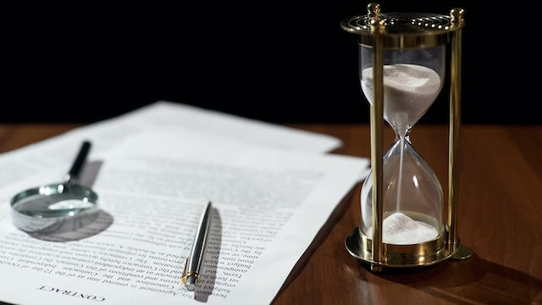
Is the glass bulb of hourglass nearer than 50 centimeters to the camera or not? Write 1 for yes and 0 for no. -> 0
Depth of the hourglass top cap from the viewer? I need it in centimeters. Number only. -> 72.0
what is distance of point (332, 146) to the camera
I need it in centimeters. Number only. -> 102.3
depth of the pen near (197, 251)
I need it in centimeters. Number only. -> 76.6
How far is it from point (162, 112) over to point (332, 146)? I need it in centimeters. Number only. -> 20.6
Is the brass hourglass frame in excess of 37 centimeters from the lens? Write 1 for yes and 0 for no. -> 1
What's the z-distance of the brass post near (454, 130) from the camera? I need it in centimeters. Number only. -> 74.3
